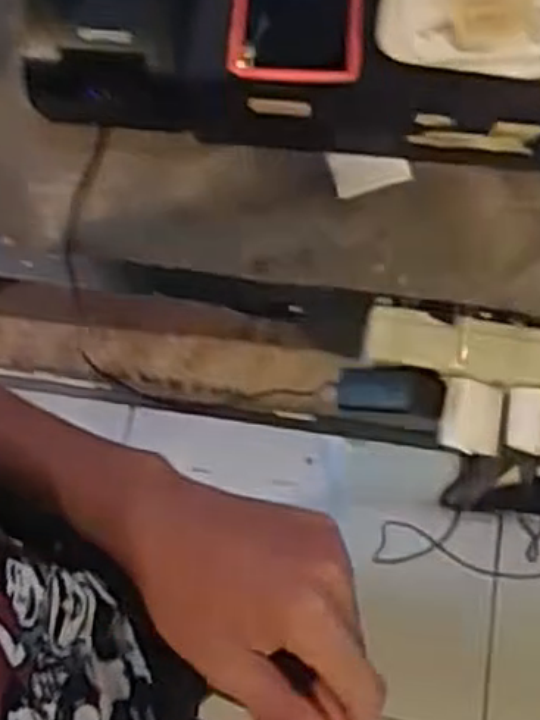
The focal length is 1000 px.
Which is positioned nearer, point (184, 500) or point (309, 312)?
point (184, 500)

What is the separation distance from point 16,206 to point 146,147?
108mm

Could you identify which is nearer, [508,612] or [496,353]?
[496,353]

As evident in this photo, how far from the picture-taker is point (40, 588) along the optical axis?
1.228 ft

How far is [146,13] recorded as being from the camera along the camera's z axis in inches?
27.64

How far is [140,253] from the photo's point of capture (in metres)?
0.725

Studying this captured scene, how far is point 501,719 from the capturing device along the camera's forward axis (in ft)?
5.294

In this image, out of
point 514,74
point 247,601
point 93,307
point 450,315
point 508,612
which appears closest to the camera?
point 247,601

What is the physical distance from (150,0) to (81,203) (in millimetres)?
157

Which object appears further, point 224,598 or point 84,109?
point 84,109

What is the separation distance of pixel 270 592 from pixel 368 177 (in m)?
0.394

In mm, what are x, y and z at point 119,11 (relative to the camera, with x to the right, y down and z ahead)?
(-108, -250, 698)

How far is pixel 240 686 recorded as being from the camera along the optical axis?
0.429 meters

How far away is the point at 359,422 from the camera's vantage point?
1.173 meters

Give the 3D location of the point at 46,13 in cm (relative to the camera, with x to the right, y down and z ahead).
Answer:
(-16.4, -25.4, 71.2)

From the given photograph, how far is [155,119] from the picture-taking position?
732 millimetres

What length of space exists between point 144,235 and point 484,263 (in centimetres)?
24.9

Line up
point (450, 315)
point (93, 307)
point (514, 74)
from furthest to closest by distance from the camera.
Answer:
point (93, 307) > point (450, 315) > point (514, 74)

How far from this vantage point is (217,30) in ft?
2.272

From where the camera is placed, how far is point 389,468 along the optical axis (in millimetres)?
1406

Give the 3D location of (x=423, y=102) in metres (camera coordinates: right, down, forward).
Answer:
(0.103, -0.174, 0.664)

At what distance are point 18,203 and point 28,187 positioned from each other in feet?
0.049

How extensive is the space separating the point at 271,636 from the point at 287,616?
1.3cm
